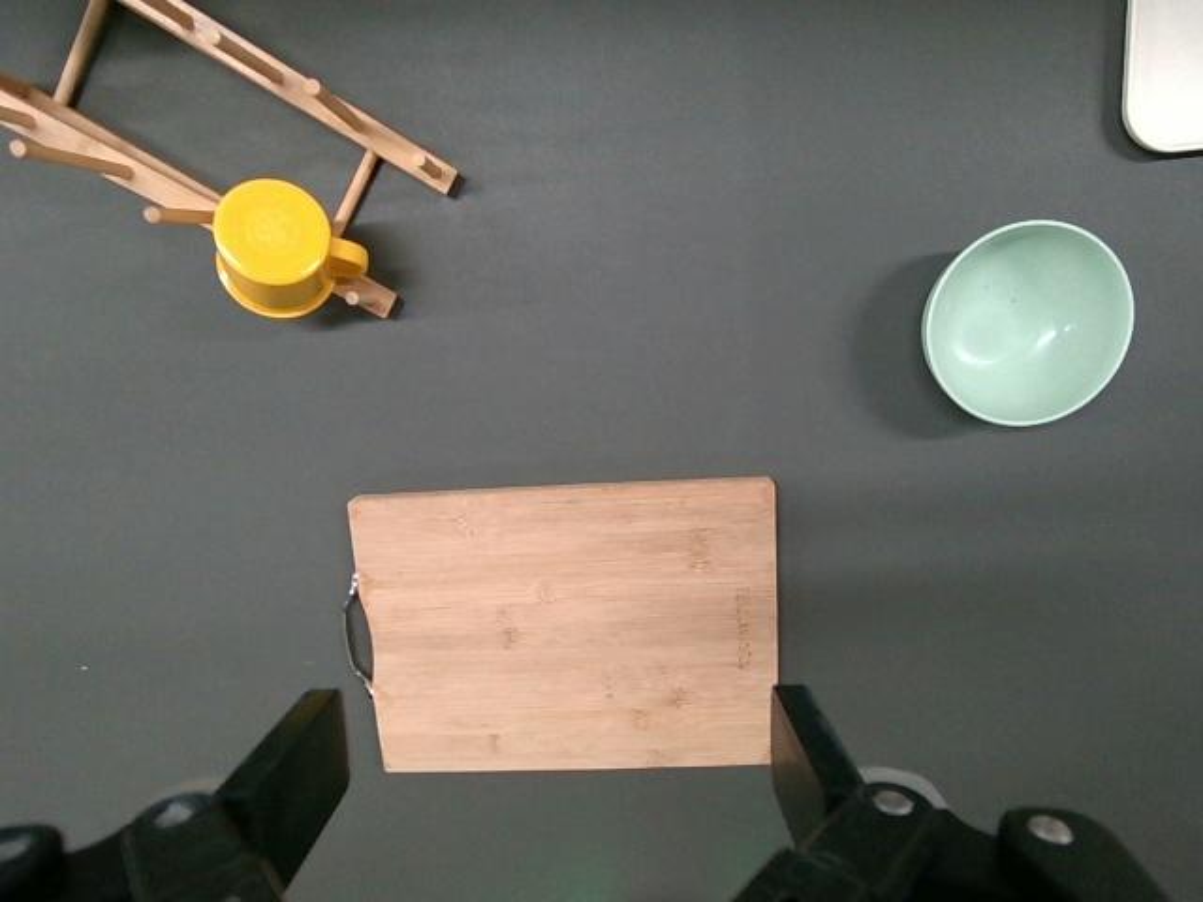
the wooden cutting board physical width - 32.4 centimetres
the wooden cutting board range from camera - 58.1 centimetres
